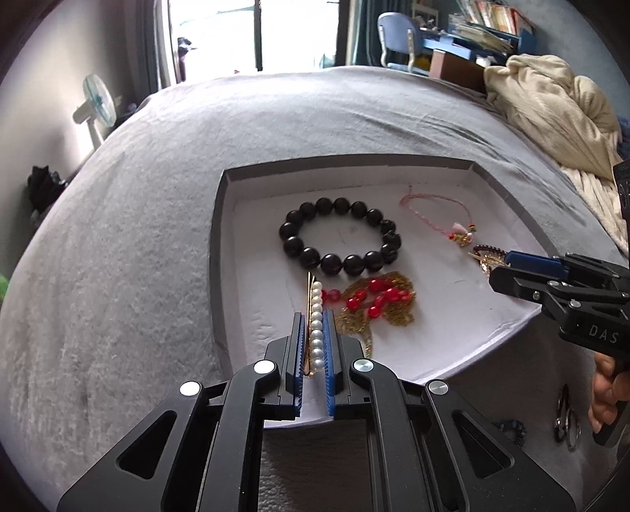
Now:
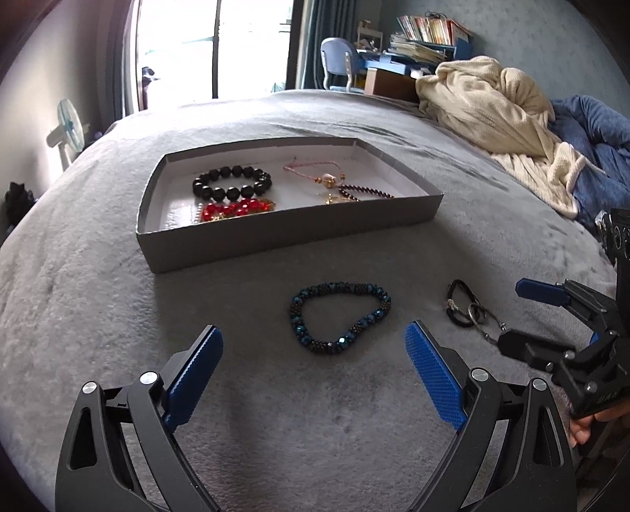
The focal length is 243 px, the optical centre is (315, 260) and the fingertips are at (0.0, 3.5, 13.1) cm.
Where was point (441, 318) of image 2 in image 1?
[550, 436]
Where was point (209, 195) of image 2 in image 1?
[315, 263]
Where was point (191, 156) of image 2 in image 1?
[267, 174]
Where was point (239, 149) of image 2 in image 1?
[336, 165]
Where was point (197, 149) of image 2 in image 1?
[275, 163]
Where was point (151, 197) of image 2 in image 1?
[219, 263]
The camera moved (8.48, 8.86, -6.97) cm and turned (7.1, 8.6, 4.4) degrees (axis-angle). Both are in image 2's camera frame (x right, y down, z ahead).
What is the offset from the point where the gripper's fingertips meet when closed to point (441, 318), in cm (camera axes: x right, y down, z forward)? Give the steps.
Same point in image 1: (550, 436)
Lens distortion: too large to triangulate
Depth by eye ~ 15.3 cm
Right of the camera ~ 9.0 cm
Down from the camera ~ 4.1 cm
From the fingertips = (right, down, depth) - fingertips = (9.0, 4.1, 15.3) - (0.0, 3.5, 13.1) = (9.0, 0.6, 2.2) cm
Between the fingers? no
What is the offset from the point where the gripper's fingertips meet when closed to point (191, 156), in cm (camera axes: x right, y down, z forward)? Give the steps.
Same point in image 1: (267, 174)
Lens distortion: too large to triangulate
Depth by eye ~ 26.4 cm
Right of the camera ~ -16.0 cm
Down from the camera ~ -13.4 cm
From the fingertips = (right, down, depth) - fingertips = (-16.0, -13.4, 26.4) - (0.0, 3.5, 13.1) = (-16.0, -16.9, 13.3) cm
Between the fingers? no
